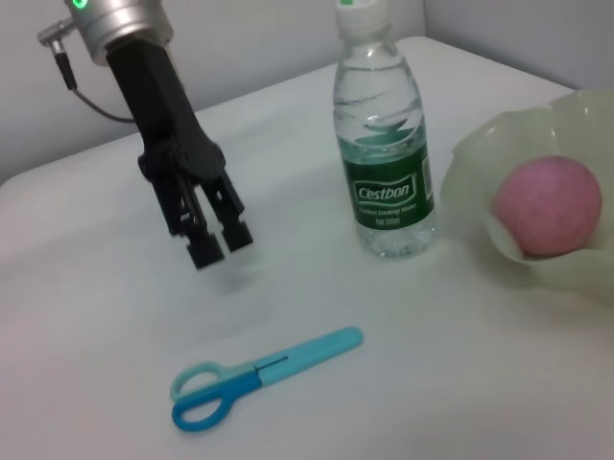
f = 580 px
please estimate depth for the spot at <301, 281>
Use cm. Tell me briefly.
Its depth is about 42.7 cm.
How far from the camera would you say the spot at <42, 400> is? Use cm. Tell me briefly.
It's about 38.4 cm away.
camera to the spot at <538, 318> distance pls
Use cm. Tell me briefly.
Roughly 34.8 cm.
What is the Euclidean distance between the spot at <538, 318> and the spot at <462, 402>? Use cm. Tell me briefly.
~7.7 cm
